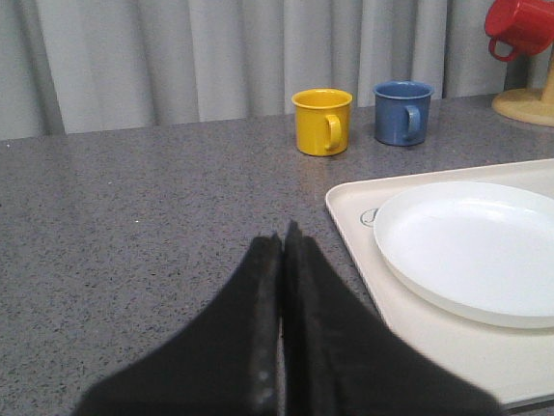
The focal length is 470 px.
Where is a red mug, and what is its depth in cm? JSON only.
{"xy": [523, 20], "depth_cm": 61.5}
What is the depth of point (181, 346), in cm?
6.7
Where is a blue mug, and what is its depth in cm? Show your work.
Pixel: (401, 101)
Edge pixels: (375, 113), (428, 113)
Size in pixels = 428 - 375 = 53 px
Actual size ≈ 6.5 cm
Distance from the camera = focal length × actual size / size in pixels = 470 × 6.5 / 53 = 57.6 cm
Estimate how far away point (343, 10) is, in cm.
72.1
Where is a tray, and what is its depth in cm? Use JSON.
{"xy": [526, 367], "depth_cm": 29.0}
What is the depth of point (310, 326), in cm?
7.5
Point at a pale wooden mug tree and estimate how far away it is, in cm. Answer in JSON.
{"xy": [551, 106], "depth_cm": 68.8}
